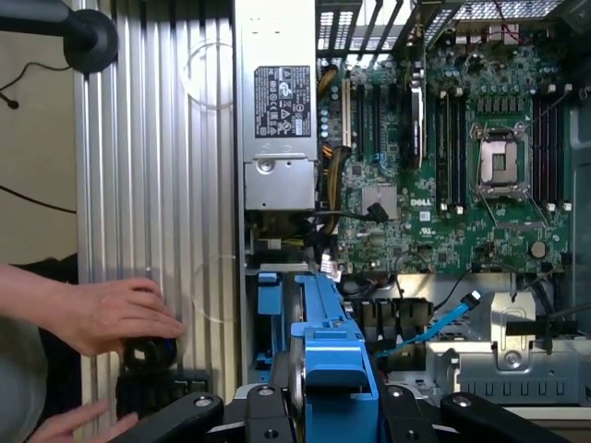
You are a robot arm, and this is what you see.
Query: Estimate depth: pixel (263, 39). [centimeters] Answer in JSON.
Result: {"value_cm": 32.4}
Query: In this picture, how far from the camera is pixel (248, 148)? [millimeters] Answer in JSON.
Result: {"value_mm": 328}
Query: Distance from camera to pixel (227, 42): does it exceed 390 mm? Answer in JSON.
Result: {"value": true}
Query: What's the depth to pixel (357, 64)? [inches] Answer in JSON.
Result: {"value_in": 18.6}
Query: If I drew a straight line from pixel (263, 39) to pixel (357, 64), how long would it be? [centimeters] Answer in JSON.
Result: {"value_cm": 18.8}
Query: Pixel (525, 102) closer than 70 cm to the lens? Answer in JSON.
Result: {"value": true}
